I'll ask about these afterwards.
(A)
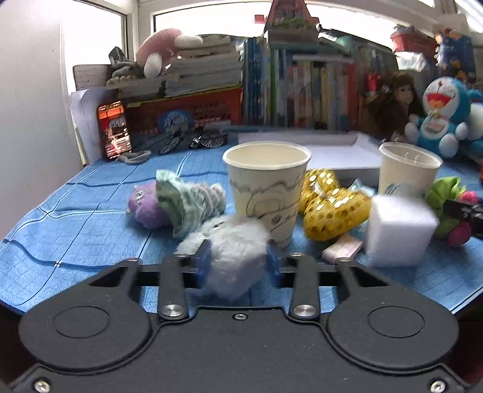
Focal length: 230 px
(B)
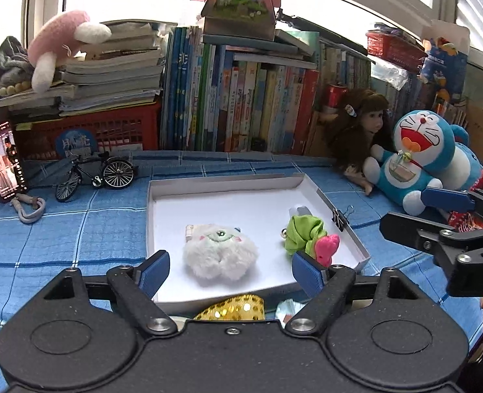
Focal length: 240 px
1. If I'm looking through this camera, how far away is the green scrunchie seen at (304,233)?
About 309 mm
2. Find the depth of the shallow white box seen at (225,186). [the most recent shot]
About 440 mm
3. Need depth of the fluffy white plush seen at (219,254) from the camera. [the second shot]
About 293 mm
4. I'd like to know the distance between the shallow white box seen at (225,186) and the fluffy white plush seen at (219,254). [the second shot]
About 172 mm
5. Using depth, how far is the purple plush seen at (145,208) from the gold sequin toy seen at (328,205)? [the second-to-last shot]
About 195 mm
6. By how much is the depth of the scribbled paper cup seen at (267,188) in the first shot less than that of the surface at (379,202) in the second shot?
325 mm
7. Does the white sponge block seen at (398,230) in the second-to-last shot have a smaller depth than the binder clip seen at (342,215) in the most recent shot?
Yes
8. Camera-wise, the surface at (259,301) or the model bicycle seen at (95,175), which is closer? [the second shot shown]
The surface at (259,301)
